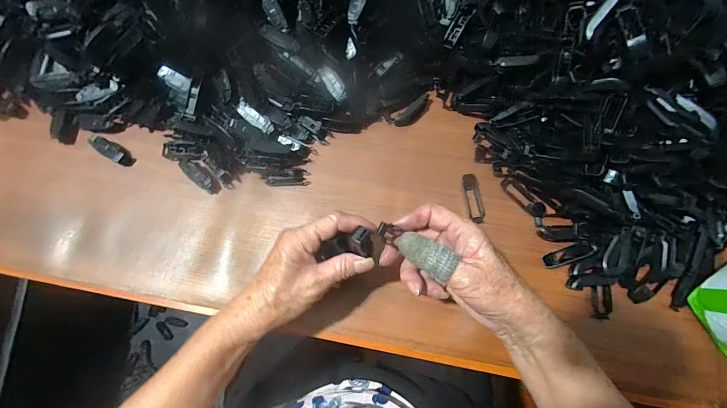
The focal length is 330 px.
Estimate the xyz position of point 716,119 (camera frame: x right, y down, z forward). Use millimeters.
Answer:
(339, -81, 311)

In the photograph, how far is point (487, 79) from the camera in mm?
385

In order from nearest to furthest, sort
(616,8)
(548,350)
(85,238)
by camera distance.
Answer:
(548,350), (616,8), (85,238)

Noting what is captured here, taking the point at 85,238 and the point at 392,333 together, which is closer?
the point at 392,333

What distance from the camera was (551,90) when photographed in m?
0.352

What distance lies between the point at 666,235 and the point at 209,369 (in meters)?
0.463

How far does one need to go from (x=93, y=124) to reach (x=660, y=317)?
690 mm

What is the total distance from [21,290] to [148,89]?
57.1cm

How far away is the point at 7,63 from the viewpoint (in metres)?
0.397

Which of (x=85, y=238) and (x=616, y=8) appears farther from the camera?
(x=85, y=238)

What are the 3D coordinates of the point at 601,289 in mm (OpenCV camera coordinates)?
(261, 94, 355)

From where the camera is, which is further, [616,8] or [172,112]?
[172,112]

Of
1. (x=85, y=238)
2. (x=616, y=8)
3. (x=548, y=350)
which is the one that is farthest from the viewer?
(x=85, y=238)

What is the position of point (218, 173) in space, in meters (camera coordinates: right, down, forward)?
(-0.170, -0.036, 0.385)

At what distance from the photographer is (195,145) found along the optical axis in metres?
0.397

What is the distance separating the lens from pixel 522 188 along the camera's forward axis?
1.269 ft

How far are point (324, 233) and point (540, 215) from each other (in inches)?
10.09

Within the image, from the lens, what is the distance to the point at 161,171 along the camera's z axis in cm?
40.1

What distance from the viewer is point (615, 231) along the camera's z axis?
33.8 cm

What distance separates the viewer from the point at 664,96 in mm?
326

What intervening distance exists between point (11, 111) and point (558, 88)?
65.8 cm

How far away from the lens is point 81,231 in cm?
37.7

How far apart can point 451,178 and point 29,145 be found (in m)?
0.528
